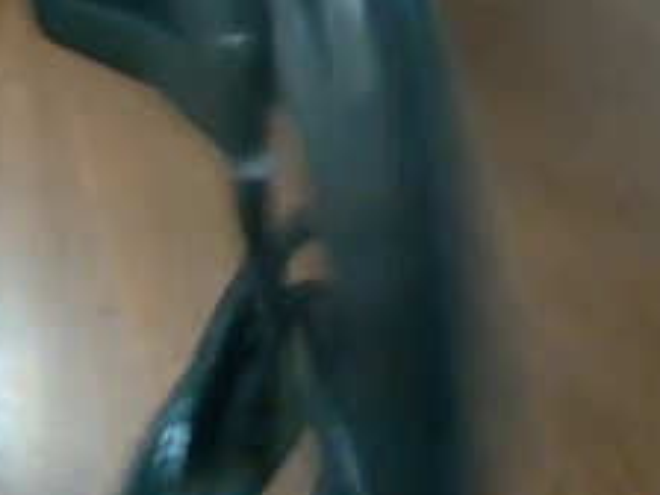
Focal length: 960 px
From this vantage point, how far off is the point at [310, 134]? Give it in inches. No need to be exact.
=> Estimated at 3 inches.
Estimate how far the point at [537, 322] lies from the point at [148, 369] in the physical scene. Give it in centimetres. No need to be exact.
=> Somewhere around 22 centimetres.
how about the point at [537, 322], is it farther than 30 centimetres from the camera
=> Yes
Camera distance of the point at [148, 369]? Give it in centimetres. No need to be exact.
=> The depth is 53 centimetres.
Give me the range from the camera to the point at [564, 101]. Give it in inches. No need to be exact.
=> Estimated at 27 inches.
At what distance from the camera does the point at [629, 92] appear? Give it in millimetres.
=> 702 millimetres or so.
